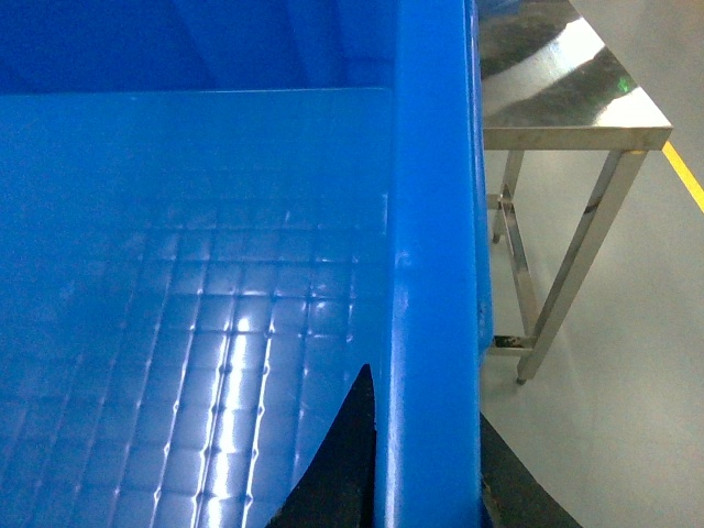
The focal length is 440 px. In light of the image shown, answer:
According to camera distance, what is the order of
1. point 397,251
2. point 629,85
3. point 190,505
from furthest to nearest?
1. point 629,85
2. point 190,505
3. point 397,251

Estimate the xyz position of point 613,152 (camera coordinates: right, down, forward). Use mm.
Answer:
(434, -207, 751)

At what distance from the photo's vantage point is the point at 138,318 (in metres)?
0.24

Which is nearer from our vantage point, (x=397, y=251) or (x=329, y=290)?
(x=397, y=251)

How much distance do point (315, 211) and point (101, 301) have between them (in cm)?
13.2

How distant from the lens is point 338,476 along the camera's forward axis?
63mm

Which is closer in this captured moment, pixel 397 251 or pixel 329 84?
pixel 397 251

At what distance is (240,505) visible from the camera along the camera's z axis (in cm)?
21.3

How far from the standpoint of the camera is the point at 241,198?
269 mm

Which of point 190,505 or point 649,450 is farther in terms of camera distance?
point 649,450

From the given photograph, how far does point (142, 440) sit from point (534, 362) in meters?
1.08

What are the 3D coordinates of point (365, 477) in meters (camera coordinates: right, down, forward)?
(0.001, 0.030, 0.065)

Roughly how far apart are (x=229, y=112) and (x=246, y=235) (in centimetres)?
9.5

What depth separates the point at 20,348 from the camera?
0.26m

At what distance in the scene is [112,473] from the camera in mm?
220

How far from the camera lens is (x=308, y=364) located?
240 millimetres

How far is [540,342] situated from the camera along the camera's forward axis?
3.488 feet

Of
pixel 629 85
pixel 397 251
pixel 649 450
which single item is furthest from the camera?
pixel 649 450

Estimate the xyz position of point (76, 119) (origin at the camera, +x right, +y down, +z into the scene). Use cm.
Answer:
(-19.9, -10.8, 30.7)

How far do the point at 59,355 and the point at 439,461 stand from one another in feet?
0.86

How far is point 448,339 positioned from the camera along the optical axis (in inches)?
2.78

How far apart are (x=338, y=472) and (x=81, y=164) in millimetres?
319

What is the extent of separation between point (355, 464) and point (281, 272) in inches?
7.54
